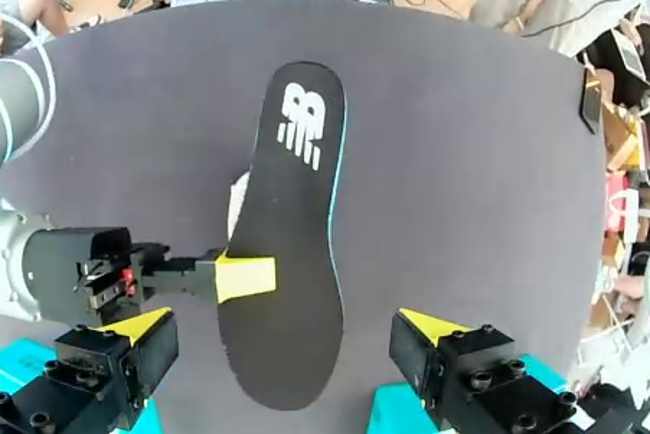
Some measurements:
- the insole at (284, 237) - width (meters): 0.066
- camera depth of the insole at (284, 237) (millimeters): 196
